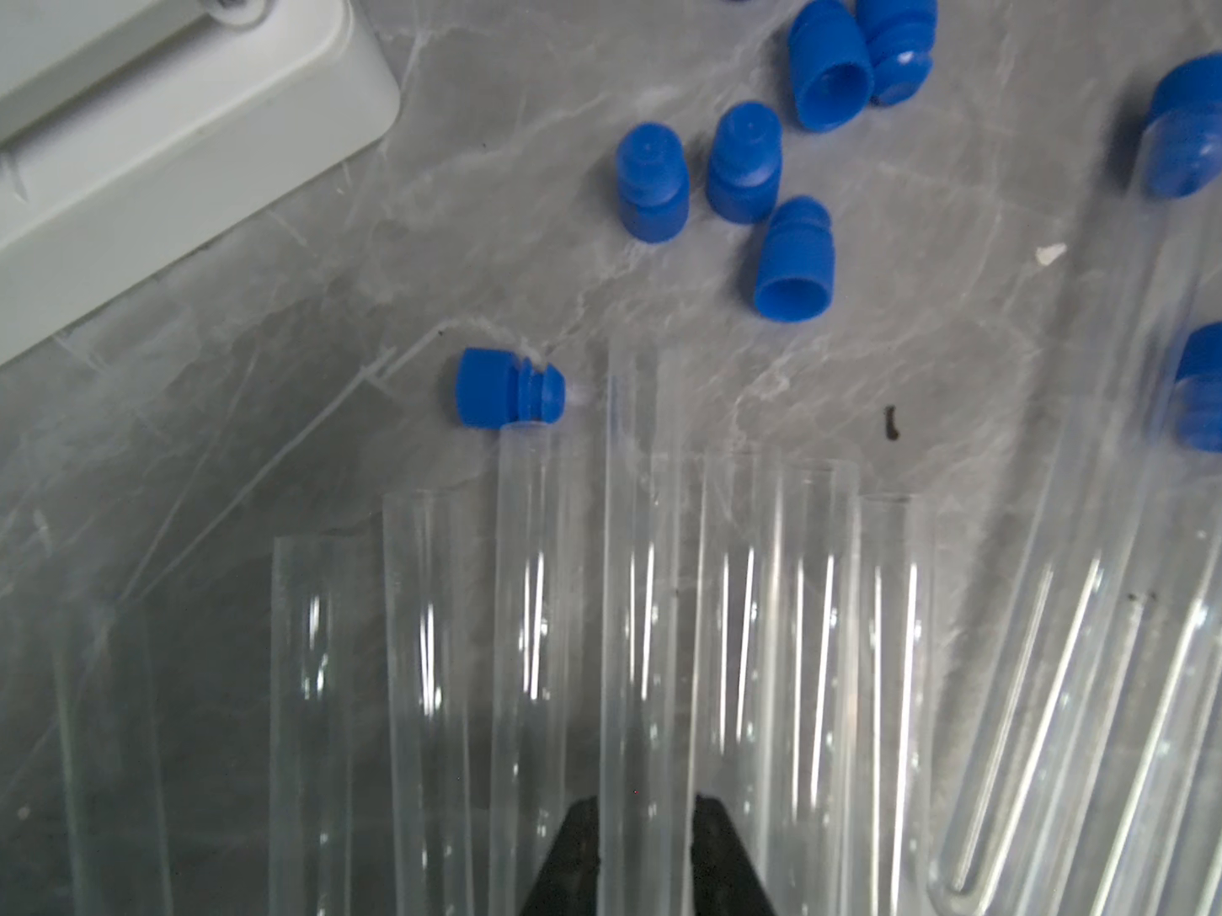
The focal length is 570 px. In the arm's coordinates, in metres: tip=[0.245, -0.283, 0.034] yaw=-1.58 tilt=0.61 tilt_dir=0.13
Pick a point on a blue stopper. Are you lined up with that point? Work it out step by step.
Blue stopper: pixel (744, 159)
Going straight down, the gripper lands at: (667, 782)
Gap right in the picture: about 0.018 m
Gap up in the picture: about 0.115 m
Picture right, in the arm's axes = (cos(yaw), sin(yaw)) = (cos(-1.58), sin(-1.58)) = (-0.009, -1.000)
Picture up, in the arm's axes = (-sin(yaw), cos(yaw)) = (1.000, -0.009)
Move = gap right * picture right + gap up * picture up = 0.018 * (-0.009, -1.000) + 0.115 * (1.000, -0.009) = (0.115, -0.019) m
Goal = tip + move = (0.245, -0.283) + (0.115, -0.019) = (0.360, -0.302) m
Length of the move = sqrt(0.115^2 + (-0.019)^2) = 0.117 m
Lined up (within 0.02 m)? 0.117 >= 0.02, so no
